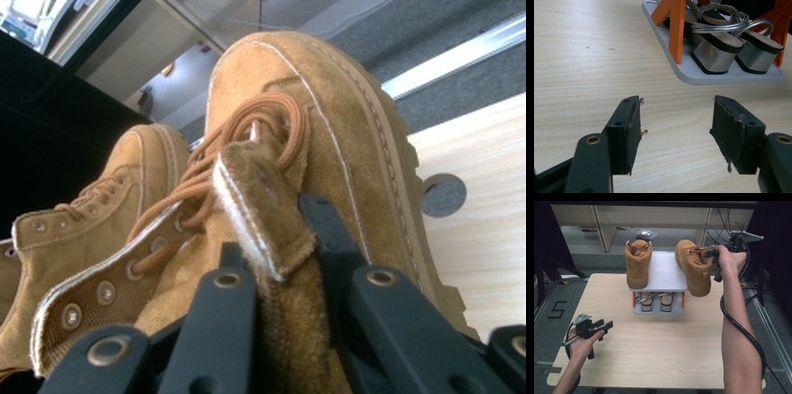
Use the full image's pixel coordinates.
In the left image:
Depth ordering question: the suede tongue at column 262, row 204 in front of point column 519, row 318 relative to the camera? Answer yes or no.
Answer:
Yes.
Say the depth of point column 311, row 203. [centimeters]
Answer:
Roughly 10.6cm.
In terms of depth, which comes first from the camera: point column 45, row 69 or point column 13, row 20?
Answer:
Point column 45, row 69.
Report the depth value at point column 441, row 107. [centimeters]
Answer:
Roughly 111.5cm.
